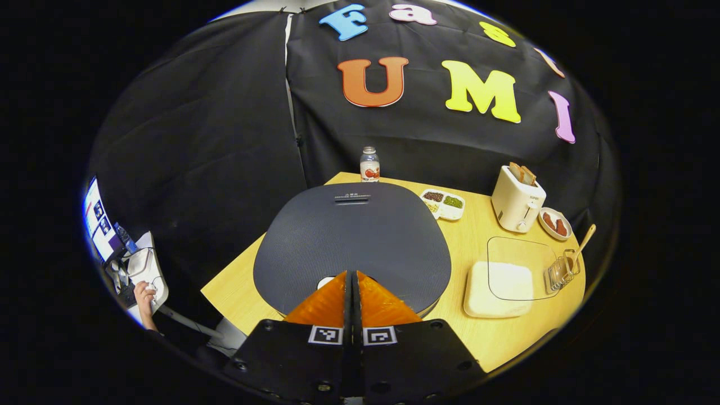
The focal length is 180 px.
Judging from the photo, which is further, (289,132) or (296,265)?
(289,132)

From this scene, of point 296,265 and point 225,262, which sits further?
point 225,262

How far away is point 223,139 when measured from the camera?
557 millimetres

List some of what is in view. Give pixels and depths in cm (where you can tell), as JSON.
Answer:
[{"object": "small pale button", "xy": [324, 280]}, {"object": "divided dish", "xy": [443, 203], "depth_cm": 53.5}, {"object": "bottle", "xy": [368, 165], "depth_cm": 53.8}, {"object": "rice cooker", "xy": [351, 242], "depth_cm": 18.1}]

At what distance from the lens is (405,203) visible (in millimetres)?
225

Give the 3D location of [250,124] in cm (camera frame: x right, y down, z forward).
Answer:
(-49.1, -40.3, 62.3)

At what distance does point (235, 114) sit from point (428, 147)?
32.99 inches

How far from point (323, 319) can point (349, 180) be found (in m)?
0.741

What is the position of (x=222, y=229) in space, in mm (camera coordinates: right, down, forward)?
(-678, 147, 692)

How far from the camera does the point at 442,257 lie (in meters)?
0.157

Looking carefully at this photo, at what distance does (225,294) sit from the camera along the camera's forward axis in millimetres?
253

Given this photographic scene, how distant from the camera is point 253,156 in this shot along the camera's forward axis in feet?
2.316

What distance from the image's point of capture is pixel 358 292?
11.3 cm

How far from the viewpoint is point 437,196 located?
58.0 cm

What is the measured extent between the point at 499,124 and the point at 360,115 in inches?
22.83

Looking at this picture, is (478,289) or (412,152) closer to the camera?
(478,289)

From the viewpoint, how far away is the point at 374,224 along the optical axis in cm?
19.9

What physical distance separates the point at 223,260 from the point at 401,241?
1006mm
